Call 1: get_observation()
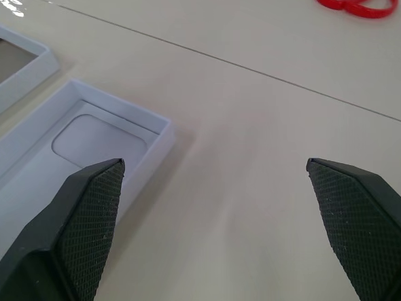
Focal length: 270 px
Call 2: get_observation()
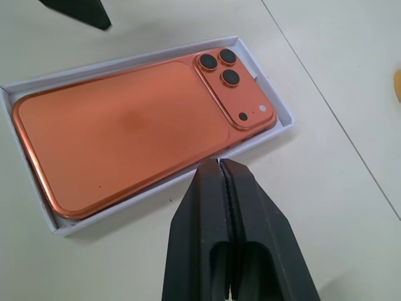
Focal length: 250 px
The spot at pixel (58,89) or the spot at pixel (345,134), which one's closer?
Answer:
the spot at pixel (58,89)
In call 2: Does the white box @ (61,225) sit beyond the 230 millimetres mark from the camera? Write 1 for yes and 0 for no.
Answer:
0
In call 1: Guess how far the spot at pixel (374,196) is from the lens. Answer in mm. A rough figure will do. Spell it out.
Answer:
sixty-nine millimetres
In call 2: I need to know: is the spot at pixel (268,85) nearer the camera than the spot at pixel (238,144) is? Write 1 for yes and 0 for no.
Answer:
0
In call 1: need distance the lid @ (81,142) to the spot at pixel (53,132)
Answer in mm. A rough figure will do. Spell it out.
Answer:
twenty-nine millimetres
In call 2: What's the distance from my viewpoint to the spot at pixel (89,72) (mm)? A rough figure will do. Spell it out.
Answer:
one hundred eighty-one millimetres
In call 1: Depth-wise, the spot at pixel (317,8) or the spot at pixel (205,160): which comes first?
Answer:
the spot at pixel (205,160)
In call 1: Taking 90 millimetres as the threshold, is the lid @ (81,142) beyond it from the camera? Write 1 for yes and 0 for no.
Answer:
1
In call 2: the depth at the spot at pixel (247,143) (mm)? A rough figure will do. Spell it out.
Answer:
one hundred ninety-eight millimetres
